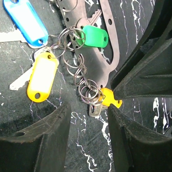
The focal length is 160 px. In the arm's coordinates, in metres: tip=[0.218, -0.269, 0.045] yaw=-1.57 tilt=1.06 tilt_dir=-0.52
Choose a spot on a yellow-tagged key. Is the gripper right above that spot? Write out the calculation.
Yellow-tagged key: at (39, 77)
Where the gripper would land: (70, 103)
Error right in the picture ≈ -0.037 m
Error up in the picture ≈ 0.027 m
Picture right, in the arm's axes = (cos(yaw), sin(yaw)) = (cos(-1.57), sin(-1.57)) = (0.001, -1.000)
Picture up, in the arm's axes = (-sin(yaw), cos(yaw)) = (1.000, 0.001)
Move = error right × picture right + error up × picture up = -0.037 × (0.001, -1.000) + 0.027 × (1.000, 0.001) = (0.027, 0.037) m
Goal = tip + move = (0.218, -0.269) + (0.027, 0.037) = (0.245, -0.232) m
Distance to move = √(0.027² + 0.037²) = 0.046 m
Lined up (within 0.02 m)? 0.046 ≥ 0.02, so no
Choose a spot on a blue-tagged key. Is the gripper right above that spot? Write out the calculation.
Blue-tagged key: at (26, 21)
Where the gripper would land: (70, 103)
Error right in the picture ≈ -0.050 m
Error up in the picture ≈ 0.075 m
Picture right, in the arm's axes = (cos(yaw), sin(yaw)) = (cos(-1.57), sin(-1.57)) = (0.001, -1.000)
Picture up, in the arm's axes = (-sin(yaw), cos(yaw)) = (1.000, 0.001)
Move = error right × picture right + error up × picture up = -0.050 × (0.001, -1.000) + 0.075 × (1.000, 0.001) = (0.075, 0.050) m
Goal = tip + move = (0.218, -0.269) + (0.075, 0.050) = (0.293, -0.219) m
Distance to move = √(0.075² + 0.050²) = 0.090 m
Lined up (within 0.02 m)? 0.090 ≥ 0.02, so no
